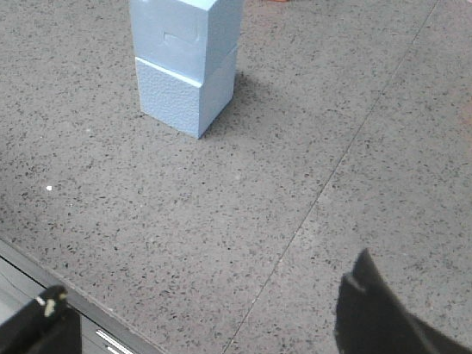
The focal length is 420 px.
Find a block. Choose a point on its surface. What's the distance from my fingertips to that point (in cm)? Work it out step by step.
Where the fingertips would meet: at (207, 313), depth ≈ 11.7 cm
Block: at (183, 102), depth ≈ 33.4 cm
Ahead = object depth − fingertip depth = 33.4 − 11.7 = 21.7 cm
Right of the fingertips ≈ -1.3 cm
Down from the fingertips ≈ -10.6 cm
Total distance = √(ahead² + right² + down²) = √(21.7² + (-1.3)² + (-10.6)²) = 24.2 cm
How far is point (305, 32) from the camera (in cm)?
44.1
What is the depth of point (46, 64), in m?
0.404
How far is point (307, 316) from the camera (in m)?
0.282
